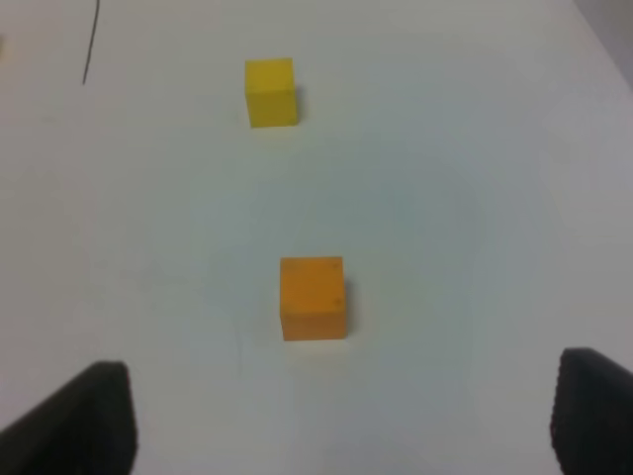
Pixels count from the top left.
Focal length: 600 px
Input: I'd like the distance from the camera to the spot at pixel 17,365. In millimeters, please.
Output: Roughly 382 millimeters
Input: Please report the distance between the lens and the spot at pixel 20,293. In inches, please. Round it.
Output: Roughly 16 inches
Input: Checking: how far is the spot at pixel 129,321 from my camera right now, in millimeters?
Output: Roughly 402 millimeters
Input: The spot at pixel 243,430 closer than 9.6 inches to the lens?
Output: No
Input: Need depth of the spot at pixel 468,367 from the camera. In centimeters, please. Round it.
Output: Roughly 38 centimeters
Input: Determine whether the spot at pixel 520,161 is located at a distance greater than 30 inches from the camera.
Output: No
